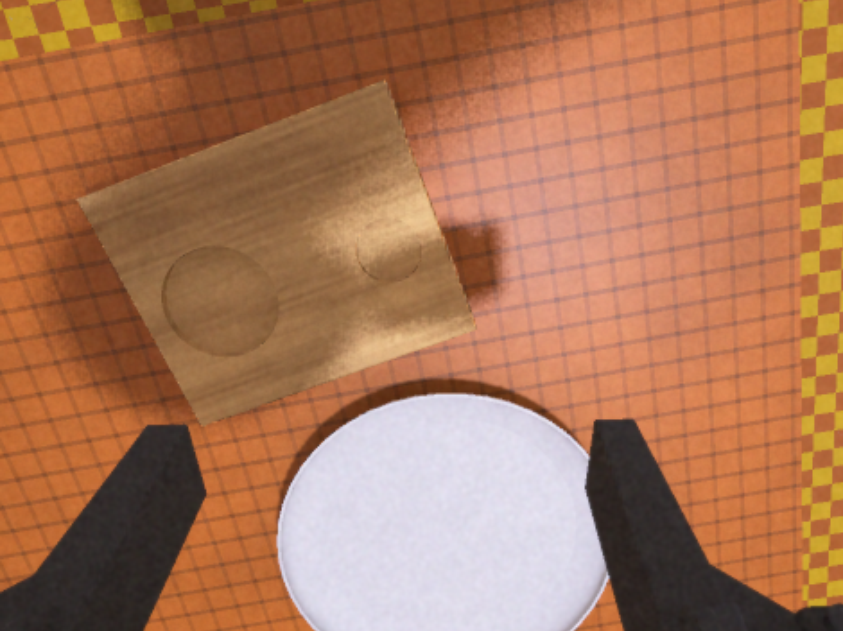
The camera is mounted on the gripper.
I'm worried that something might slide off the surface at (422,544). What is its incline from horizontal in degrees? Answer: 0
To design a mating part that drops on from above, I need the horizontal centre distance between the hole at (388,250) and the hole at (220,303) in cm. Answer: 5.9
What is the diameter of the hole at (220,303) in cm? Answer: 3.8
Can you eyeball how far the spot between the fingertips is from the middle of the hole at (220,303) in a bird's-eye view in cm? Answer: 6.4
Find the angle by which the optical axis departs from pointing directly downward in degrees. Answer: 17
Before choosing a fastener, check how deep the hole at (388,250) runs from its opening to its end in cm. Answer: 0.3
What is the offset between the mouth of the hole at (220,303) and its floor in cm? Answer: 0.4
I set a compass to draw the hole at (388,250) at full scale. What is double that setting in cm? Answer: 2.2
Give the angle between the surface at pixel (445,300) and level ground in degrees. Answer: 0
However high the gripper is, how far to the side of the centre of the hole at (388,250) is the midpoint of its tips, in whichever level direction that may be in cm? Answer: 2.0
